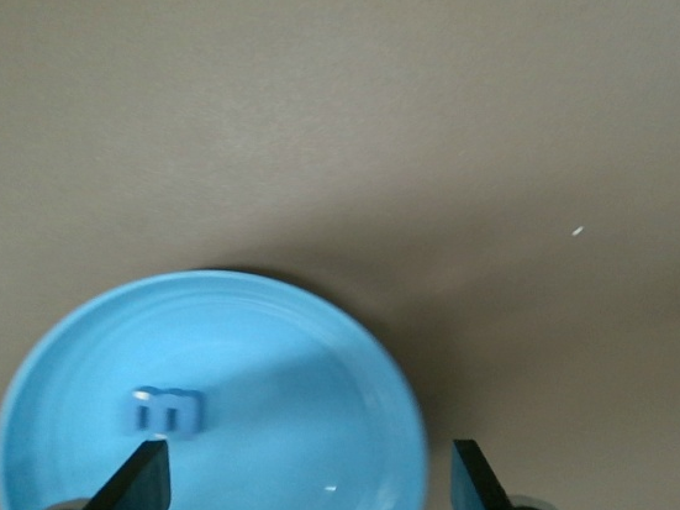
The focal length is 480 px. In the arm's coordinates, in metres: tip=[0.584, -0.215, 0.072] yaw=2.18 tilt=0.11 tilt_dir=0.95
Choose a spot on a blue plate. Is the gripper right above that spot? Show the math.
Blue plate: pixel (286, 418)
Where the gripper would land: (315, 370)
Offset right in the image ≈ -0.015 m
Offset up in the image ≈ -0.025 m
Image right, in the arm's axes = (cos(yaw), sin(yaw)) = (cos(2.18), sin(2.18)) = (-0.572, 0.820)
Image up, in the arm's axes = (-sin(yaw), cos(yaw)) = (-0.820, -0.572)
Move = offset right * image right + offset up * image up = -0.015 * (-0.572, 0.820) + (-0.025) * (-0.820, -0.572) = (0.029, 0.002) m
Goal = tip + move = (0.584, -0.215) + (0.029, 0.002) = (0.613, -0.213) m
Length of the move = sqrt(0.029^2 + 0.002^2) = 0.029 m
Lined up (within 0.02 m)? 0.029 >= 0.02, so no
